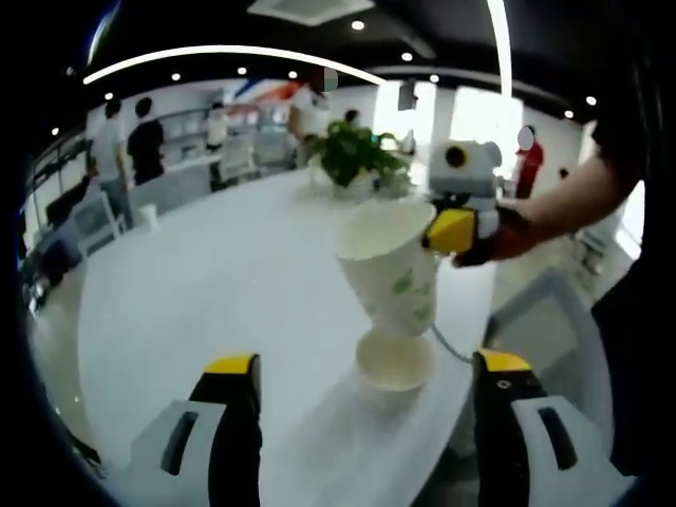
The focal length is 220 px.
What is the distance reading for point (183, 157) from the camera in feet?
10.135

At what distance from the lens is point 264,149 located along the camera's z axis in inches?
98.09

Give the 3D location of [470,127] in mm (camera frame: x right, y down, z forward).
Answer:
(2446, -2945, 3960)

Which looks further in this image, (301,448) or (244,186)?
(244,186)

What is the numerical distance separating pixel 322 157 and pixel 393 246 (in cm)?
80.2

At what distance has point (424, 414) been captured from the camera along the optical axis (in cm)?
22.8

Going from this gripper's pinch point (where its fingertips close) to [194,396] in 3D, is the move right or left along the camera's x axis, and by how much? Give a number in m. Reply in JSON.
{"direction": "left", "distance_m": 0.064}

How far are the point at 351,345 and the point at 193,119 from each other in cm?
512.1

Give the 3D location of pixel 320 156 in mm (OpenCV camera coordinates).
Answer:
(-158, -400, 807)

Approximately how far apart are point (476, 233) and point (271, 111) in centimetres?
555.4

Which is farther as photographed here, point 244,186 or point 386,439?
point 244,186

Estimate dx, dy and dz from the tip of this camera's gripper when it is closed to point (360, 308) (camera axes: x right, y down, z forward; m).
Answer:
(0.002, 0.036, 0.261)

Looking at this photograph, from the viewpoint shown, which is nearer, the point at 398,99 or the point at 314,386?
the point at 314,386

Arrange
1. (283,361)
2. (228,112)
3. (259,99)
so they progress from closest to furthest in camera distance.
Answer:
(283,361) → (228,112) → (259,99)

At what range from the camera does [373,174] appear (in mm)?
843

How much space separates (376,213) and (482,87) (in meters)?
5.623

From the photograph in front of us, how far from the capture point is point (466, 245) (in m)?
0.141

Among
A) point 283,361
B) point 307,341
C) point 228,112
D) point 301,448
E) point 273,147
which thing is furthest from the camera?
point 228,112

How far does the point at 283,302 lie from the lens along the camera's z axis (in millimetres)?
381

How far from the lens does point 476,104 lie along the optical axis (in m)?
3.622

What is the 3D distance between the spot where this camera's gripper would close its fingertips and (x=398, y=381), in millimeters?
85

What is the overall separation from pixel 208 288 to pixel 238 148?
2.694 metres

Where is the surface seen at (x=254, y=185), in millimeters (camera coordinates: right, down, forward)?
(-548, -379, 1017)

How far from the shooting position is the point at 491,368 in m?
0.086

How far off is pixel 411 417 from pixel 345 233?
24.1 cm

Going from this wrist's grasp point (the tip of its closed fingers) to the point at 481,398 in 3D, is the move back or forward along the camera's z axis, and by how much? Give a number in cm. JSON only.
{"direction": "back", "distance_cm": 5.2}

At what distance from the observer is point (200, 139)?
319.9 cm
